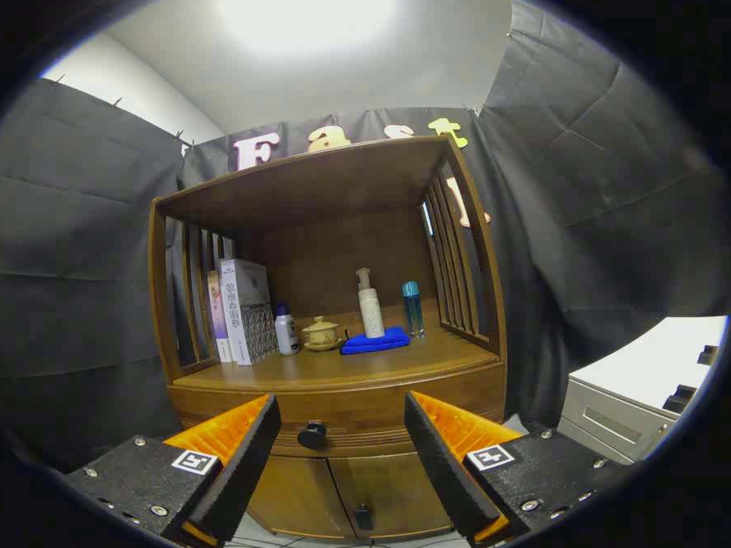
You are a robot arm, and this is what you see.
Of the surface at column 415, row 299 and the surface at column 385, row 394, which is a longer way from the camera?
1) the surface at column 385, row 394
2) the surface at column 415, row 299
2
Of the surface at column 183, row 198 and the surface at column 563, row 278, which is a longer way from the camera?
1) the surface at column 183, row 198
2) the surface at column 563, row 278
2
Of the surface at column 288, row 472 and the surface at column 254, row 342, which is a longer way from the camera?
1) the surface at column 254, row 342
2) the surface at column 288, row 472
1
